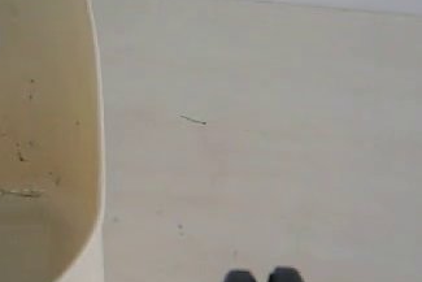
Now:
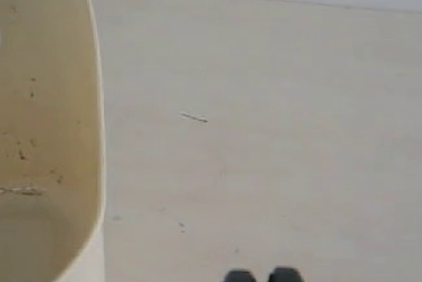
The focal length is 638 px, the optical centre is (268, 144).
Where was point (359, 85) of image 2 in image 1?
[357, 87]
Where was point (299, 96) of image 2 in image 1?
[297, 99]
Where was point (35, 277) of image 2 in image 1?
[34, 278]
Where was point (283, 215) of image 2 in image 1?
[282, 216]
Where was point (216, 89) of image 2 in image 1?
[214, 91]
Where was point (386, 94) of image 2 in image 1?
[384, 96]
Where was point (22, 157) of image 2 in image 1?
[21, 159]
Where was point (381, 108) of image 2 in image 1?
[379, 110]
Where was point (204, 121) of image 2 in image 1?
[203, 123]
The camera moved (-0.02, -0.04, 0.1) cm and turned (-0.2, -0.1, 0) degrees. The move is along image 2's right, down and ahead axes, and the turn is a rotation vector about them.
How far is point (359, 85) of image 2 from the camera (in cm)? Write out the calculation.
In image 1: (357, 87)
Lens distortion: small
With the camera's turn undone = (357, 87) rotated by (0.2, 0.1, 0) degrees = (358, 85)
Disparity in x = 358 - 359 = -1 px, too small to triangulate
Depth by eye ≈ 53.3 cm
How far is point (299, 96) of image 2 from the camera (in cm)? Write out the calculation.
In image 1: (297, 99)
Lens distortion: small
With the camera's turn undone = (297, 99) rotated by (0.2, 0.1, 0) degrees = (298, 97)
Disparity in x = 298 - 299 = -1 px, too small to triangulate
Depth by eye ≈ 51.6 cm
